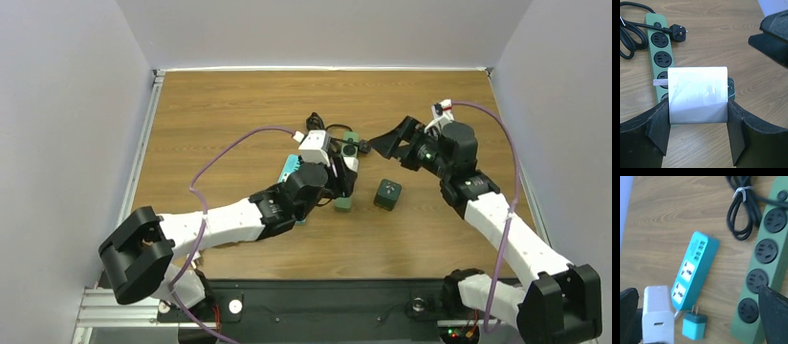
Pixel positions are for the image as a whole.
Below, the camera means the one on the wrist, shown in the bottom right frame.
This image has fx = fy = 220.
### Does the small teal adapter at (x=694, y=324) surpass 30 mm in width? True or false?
True

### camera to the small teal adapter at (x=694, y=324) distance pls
39.2 cm

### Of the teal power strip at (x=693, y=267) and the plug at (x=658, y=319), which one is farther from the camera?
The teal power strip

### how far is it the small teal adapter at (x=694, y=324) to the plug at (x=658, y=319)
20.5 cm

